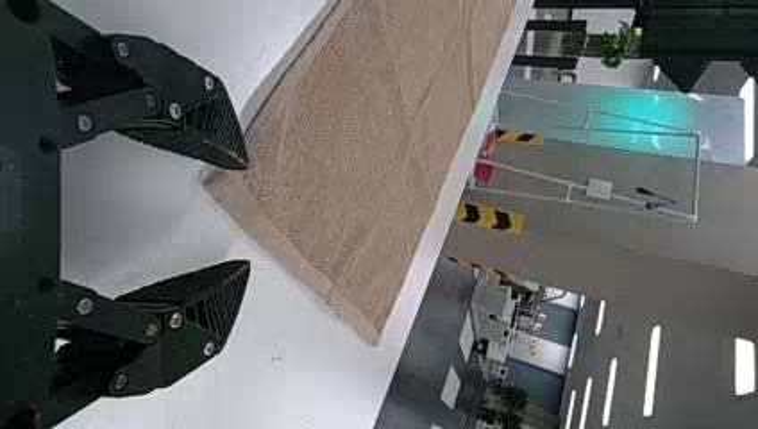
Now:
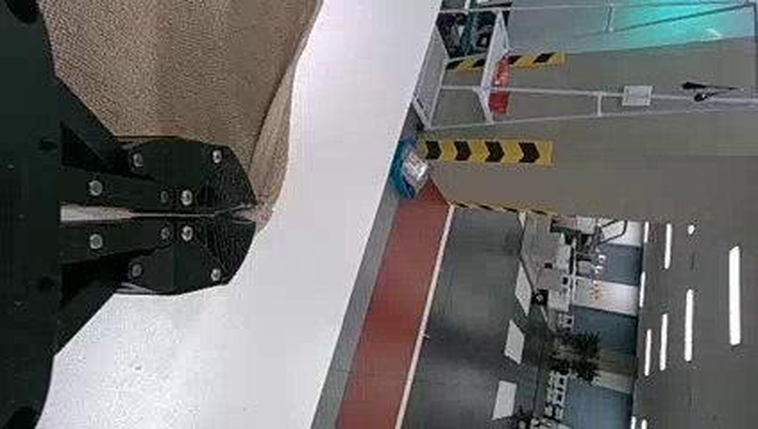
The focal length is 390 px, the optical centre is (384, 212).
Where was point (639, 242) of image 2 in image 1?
[575, 305]
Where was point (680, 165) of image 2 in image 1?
[626, 256]
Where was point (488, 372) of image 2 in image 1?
[423, 418]
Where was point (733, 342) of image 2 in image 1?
[646, 414]
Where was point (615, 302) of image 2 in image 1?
[548, 360]
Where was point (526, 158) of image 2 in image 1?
[499, 225]
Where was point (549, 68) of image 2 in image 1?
[530, 148]
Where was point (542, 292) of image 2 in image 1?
[483, 341]
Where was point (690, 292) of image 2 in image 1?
[614, 360]
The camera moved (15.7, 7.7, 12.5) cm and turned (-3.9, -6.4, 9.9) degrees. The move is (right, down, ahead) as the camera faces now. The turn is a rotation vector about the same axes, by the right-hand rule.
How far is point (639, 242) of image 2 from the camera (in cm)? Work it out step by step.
Same point in image 1: (575, 305)
Lens distortion: small
Corrected for the turn = (575, 305) rotated by (3.9, 6.4, -9.9) degrees = (642, 243)
Disparity in x = 642 − 639 = 3 px, too small to triangulate
Depth by eye ≈ 1216.4 cm
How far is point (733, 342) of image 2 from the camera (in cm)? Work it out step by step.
Same point in image 1: (646, 414)
Lens distortion: small
Corrected for the turn = (646, 414) rotated by (3.9, 6.4, -9.9) degrees = (737, 344)
Disparity in x = 737 − 733 = 4 px, too small to triangulate
Depth by eye ≈ 475.7 cm
